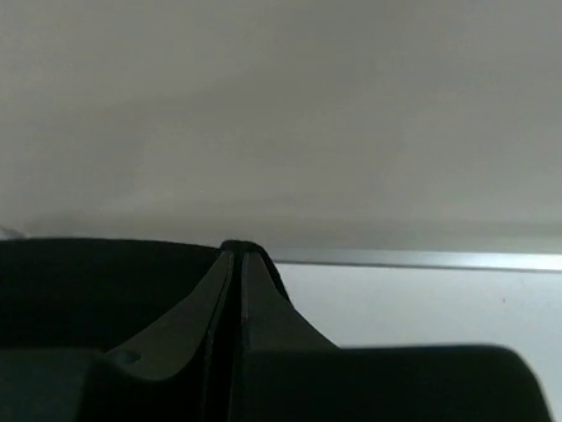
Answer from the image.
[INFO] farther from viewpoint point (417,164) vs point (168,167): point (168,167)
[INFO] farther from viewpoint point (172,330) vs point (493,297): point (493,297)
[INFO] farther from viewpoint point (248,320) vs point (277,182): point (277,182)
[INFO] point (484,201) camera depth: 51.8cm
[INFO] distance between point (277,182) and point (484,201): 21.7cm
